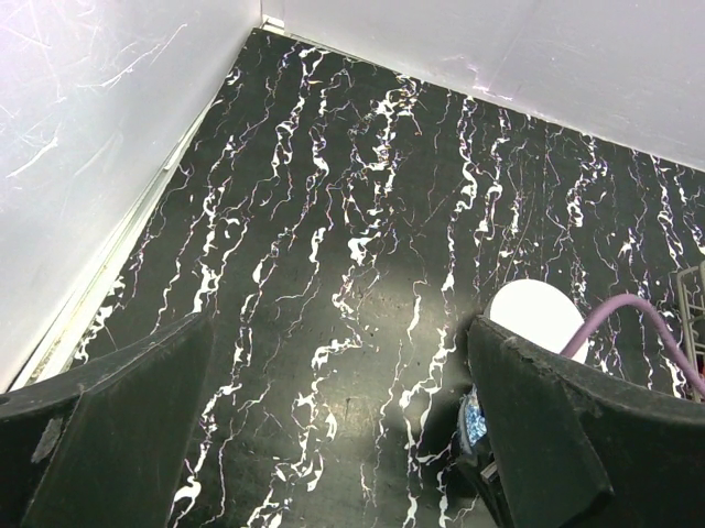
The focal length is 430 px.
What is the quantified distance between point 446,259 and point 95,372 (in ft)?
1.695

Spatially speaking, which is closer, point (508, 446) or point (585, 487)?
point (585, 487)

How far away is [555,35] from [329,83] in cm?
33.8

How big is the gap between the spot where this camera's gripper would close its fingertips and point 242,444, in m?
0.343

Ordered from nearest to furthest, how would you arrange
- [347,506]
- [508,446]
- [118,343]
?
[508,446] → [347,506] → [118,343]

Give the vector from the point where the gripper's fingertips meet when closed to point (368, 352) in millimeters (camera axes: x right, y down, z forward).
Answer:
(30, 79, 349)

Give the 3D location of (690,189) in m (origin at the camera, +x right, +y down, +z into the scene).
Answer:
(0.575, -0.129, 0.709)

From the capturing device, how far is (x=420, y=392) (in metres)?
0.488

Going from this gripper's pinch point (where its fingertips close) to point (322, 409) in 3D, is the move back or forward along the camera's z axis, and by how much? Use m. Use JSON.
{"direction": "forward", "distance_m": 0.313}

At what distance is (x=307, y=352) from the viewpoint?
1.595ft

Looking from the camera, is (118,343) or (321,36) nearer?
(118,343)

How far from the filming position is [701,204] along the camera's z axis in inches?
27.51

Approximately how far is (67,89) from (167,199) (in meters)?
0.181

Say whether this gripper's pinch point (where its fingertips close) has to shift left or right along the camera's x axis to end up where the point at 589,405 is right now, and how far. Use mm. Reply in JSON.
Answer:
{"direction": "right", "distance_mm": 47}

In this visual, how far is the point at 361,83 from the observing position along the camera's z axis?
68.6cm

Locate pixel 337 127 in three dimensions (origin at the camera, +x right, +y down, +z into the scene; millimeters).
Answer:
(-10, -207, 637)

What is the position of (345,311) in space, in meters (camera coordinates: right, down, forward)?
(0.001, 0.053, 0.514)

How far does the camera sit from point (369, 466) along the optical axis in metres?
0.445

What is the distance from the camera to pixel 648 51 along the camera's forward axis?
23.87 inches

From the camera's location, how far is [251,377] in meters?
0.464

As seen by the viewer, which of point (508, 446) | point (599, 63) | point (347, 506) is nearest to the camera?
point (508, 446)

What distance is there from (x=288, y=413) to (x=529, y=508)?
0.380m

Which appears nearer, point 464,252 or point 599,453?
point 599,453

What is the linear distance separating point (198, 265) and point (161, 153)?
0.168 meters

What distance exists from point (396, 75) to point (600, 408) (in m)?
0.720

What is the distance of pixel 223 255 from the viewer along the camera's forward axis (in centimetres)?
51.9

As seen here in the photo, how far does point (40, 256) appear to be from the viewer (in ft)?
1.364
